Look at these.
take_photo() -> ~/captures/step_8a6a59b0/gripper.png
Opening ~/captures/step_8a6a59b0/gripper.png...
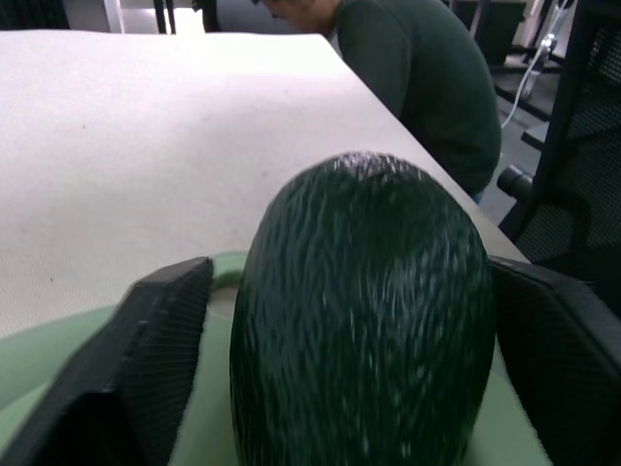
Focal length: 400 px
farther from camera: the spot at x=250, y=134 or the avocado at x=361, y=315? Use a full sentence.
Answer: Of the two, the spot at x=250, y=134 and the avocado at x=361, y=315, the farther is the spot at x=250, y=134.
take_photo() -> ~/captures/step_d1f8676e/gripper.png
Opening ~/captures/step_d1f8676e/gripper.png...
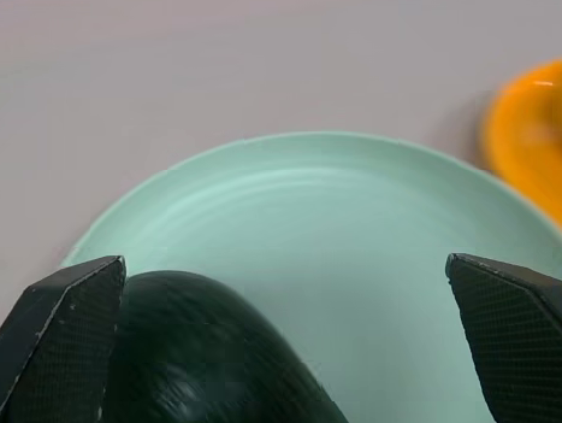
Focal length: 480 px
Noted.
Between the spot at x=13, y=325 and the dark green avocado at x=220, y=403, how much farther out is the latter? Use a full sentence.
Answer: Taking the spot at x=13, y=325 as the reference, the dark green avocado at x=220, y=403 is farther away by 2.2 inches.
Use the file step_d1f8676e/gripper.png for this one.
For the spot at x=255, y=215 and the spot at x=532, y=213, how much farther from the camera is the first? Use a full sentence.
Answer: Subtracting the depth of the spot at x=532, y=213 from that of the spot at x=255, y=215 gives 1.4 inches.
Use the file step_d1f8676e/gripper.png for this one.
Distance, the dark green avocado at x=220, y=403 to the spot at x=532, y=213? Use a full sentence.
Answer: Between the dark green avocado at x=220, y=403 and the spot at x=532, y=213, the distance is 5.9 inches.
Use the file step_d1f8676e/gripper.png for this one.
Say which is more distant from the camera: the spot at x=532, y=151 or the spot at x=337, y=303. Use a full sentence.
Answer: Given the spot at x=532, y=151 and the spot at x=337, y=303, the farther one from the lens is the spot at x=532, y=151.
